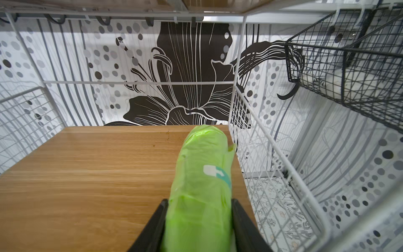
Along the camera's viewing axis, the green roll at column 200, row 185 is 93 millimeters out.
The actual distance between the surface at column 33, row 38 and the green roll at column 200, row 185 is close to 417 millimeters.
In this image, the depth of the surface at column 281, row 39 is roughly 300 millimeters.
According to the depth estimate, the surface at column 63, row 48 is 285 millimeters from the camera.
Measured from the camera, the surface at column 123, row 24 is 270 millimeters away.
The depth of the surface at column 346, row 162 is 334 millimeters.
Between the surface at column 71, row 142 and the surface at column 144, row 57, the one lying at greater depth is the surface at column 144, row 57.
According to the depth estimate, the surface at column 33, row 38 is 273 millimeters from the camera.
